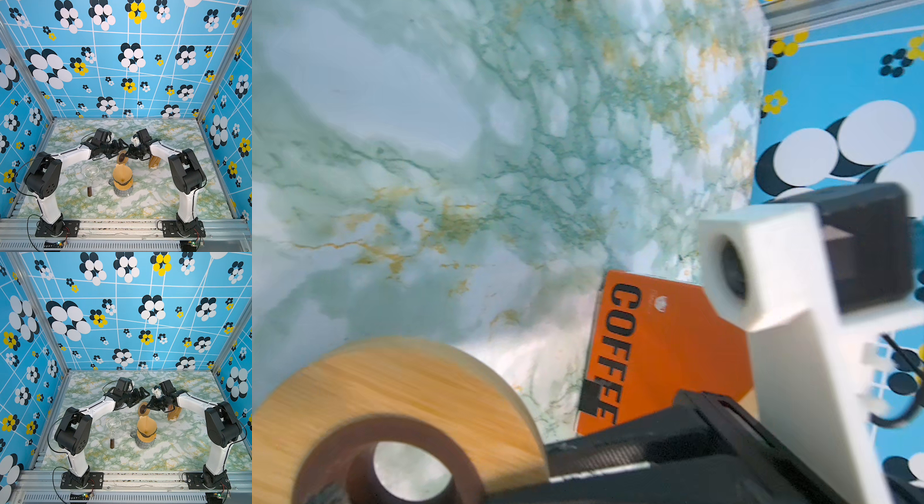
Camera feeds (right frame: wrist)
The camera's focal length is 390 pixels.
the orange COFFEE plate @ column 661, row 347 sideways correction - right 82 mm
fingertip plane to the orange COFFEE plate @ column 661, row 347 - 141 mm
